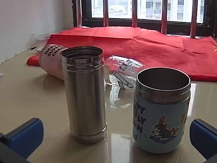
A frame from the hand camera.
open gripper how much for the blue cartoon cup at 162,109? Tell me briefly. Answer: 78 millimetres wide.
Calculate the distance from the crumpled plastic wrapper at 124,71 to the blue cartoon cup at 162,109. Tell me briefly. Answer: About 234 millimetres, straight-line.
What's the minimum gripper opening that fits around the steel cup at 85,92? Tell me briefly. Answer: 62 millimetres or so.
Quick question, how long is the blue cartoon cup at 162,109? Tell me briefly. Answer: Around 134 millimetres long.
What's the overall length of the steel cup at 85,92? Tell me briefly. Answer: Looks like 160 millimetres.
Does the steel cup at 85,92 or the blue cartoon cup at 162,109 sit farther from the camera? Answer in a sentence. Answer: That would be the steel cup.
